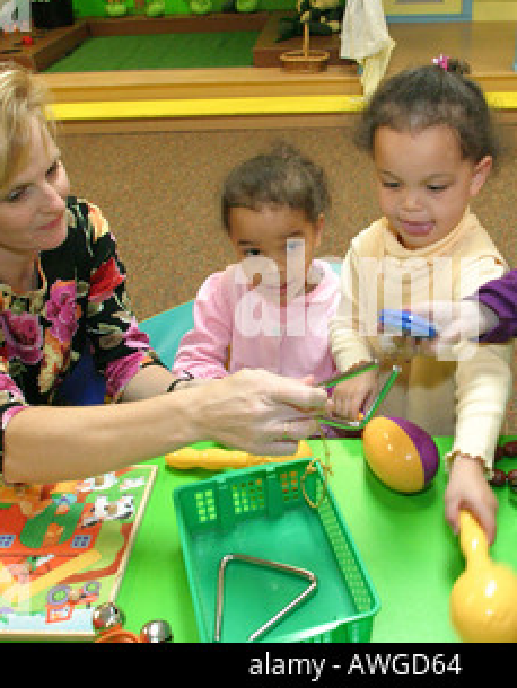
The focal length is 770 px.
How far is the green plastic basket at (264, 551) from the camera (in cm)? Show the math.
Edge pixels: (181, 550), (358, 551)
Actual span ≈ 17.5 cm
Apparent span = sqrt((358 - 181)^2 + (551 - 550)^2) = 177 px
Distance = focal length * actual span / apparent span = 770 * 17.5 / 177 = 76.1 cm
